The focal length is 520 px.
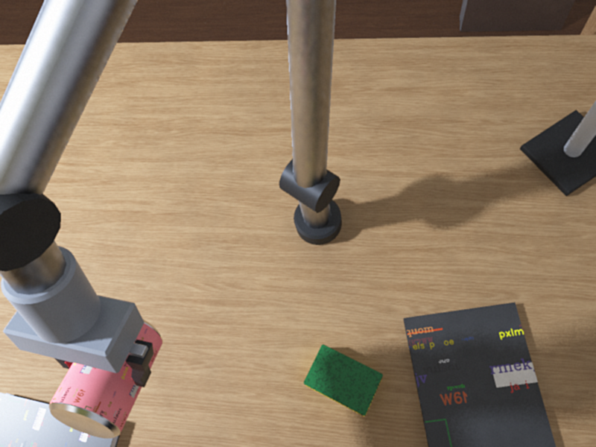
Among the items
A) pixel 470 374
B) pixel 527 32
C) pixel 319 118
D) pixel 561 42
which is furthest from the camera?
pixel 527 32

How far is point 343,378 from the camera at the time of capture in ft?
2.419

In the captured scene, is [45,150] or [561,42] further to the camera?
[561,42]

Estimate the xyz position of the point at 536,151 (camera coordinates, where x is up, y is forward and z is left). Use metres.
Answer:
(0.116, 0.848, -0.385)

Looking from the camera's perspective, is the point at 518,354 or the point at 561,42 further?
the point at 561,42

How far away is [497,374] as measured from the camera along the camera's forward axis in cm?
73.4

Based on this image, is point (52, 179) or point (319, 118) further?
point (52, 179)

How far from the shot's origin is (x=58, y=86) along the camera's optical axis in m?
0.313

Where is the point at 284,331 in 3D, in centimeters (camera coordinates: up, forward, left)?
(-16.6, 80.3, 2.0)

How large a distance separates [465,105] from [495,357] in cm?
43.0

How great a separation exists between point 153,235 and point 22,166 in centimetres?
56.9

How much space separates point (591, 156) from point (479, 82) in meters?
0.225

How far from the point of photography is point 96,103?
1013mm

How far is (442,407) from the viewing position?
0.726 meters

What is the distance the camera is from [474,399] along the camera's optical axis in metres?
0.725

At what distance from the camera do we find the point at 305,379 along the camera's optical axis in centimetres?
74.4

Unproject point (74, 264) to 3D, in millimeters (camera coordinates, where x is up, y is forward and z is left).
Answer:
(-33, 418, 178)

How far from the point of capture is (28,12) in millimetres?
2276

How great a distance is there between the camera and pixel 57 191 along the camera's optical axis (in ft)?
3.108

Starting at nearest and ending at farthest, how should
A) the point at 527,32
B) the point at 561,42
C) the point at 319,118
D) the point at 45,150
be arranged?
the point at 45,150, the point at 319,118, the point at 561,42, the point at 527,32

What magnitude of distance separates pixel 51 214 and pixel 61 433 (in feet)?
1.778

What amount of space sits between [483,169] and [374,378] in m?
0.387

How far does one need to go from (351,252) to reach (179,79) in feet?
1.584
